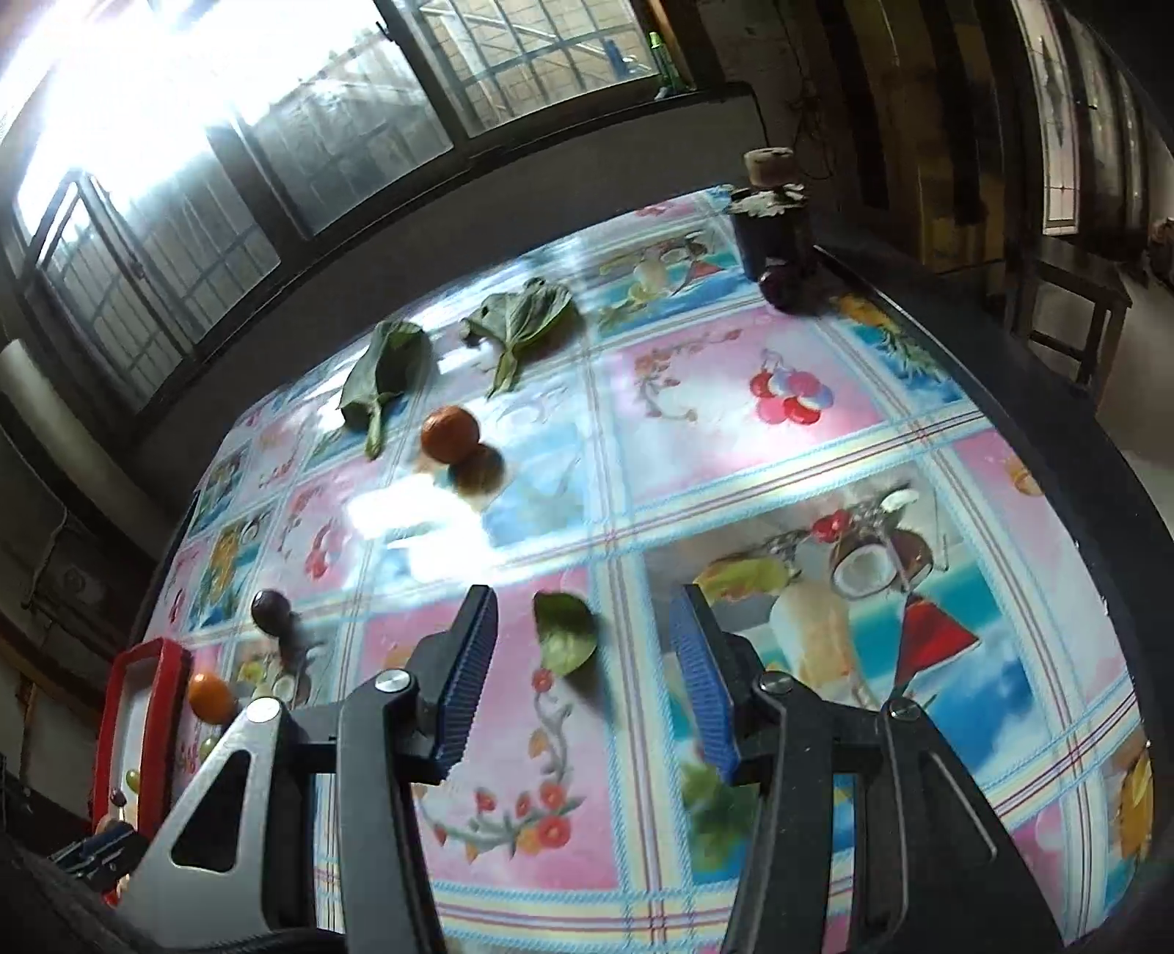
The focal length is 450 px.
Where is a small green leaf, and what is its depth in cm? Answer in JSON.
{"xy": [564, 642], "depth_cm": 16.2}
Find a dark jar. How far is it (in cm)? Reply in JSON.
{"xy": [770, 213], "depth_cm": 23.2}
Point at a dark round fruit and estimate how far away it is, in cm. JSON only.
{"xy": [781, 288], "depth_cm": 24.0}
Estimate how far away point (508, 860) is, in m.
0.113
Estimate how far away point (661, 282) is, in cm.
32.2
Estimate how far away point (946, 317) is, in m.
0.177
